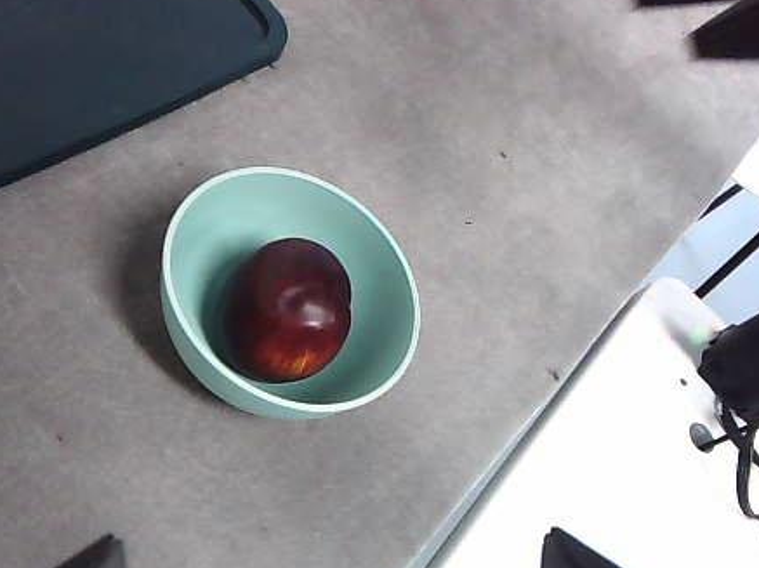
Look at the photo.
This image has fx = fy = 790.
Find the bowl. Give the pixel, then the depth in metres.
(197, 233), 0.361 m
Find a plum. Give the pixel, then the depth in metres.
(287, 310), 0.339 m
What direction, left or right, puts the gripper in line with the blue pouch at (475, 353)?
Blue pouch not found.
